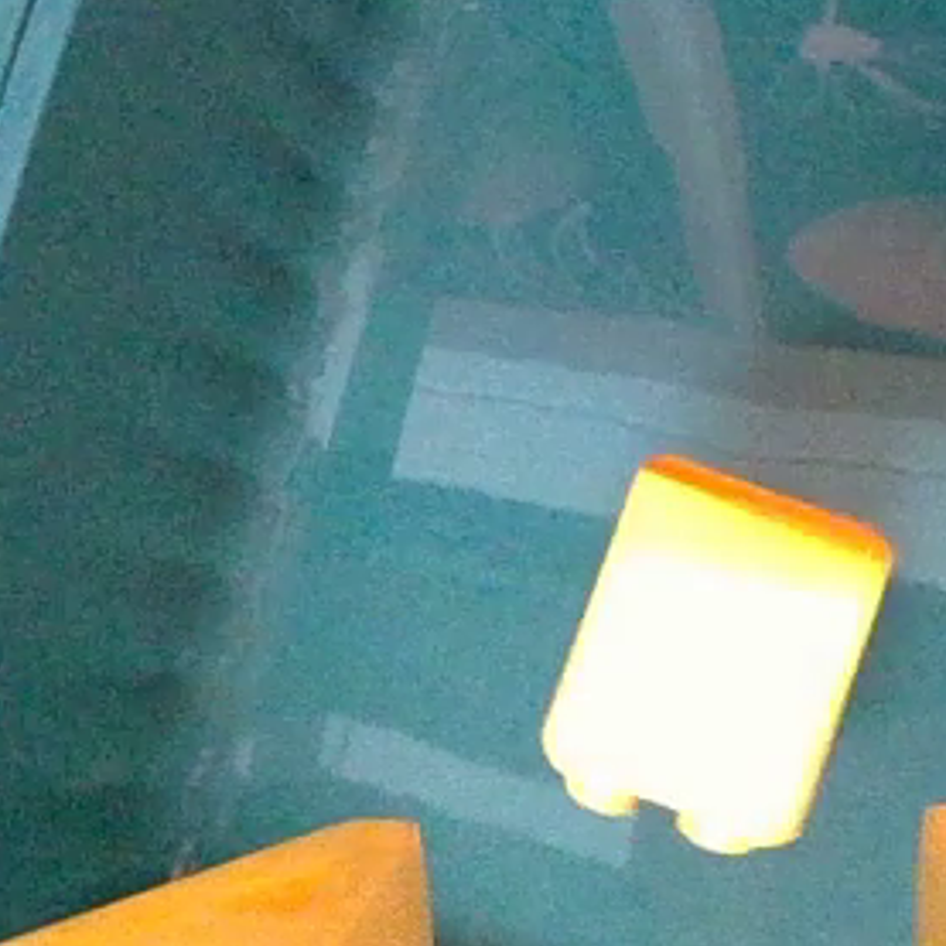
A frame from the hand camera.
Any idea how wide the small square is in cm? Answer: about 3.4 centimetres
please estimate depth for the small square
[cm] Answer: about 16.8 centimetres
